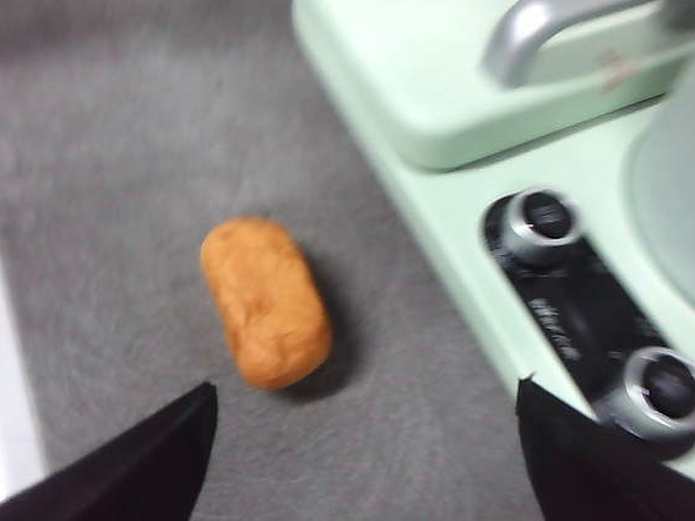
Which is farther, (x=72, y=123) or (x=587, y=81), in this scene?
(x=72, y=123)

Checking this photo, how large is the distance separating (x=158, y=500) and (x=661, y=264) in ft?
0.807

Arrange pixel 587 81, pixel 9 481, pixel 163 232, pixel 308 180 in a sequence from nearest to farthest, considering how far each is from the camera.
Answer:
1. pixel 9 481
2. pixel 587 81
3. pixel 163 232
4. pixel 308 180

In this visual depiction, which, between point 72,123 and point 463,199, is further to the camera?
point 72,123

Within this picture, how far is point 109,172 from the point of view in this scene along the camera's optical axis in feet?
1.118

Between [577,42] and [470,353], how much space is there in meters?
0.166

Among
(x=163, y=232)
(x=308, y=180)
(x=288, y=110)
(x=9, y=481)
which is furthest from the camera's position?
(x=288, y=110)

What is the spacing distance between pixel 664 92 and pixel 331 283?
0.219 meters

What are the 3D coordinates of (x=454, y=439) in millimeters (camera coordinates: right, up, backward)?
(53, -89, -273)

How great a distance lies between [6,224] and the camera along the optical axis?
32.0 centimetres

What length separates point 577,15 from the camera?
0.247 metres

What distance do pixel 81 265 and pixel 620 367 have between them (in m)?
0.276

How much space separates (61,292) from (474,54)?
0.818ft

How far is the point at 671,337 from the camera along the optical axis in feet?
0.800

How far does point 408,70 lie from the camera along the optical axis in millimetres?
275

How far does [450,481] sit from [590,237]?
136 millimetres

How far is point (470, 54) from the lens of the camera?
27.9 cm

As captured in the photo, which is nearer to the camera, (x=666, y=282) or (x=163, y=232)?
(x=666, y=282)

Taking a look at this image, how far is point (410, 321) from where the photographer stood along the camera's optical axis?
0.992 ft

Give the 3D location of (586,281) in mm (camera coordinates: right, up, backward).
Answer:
(111, -10, -253)

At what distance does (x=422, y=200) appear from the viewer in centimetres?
27.5

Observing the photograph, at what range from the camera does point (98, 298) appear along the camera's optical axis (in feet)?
0.988

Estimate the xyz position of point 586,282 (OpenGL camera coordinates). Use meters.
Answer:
(0.111, -0.010, -0.253)
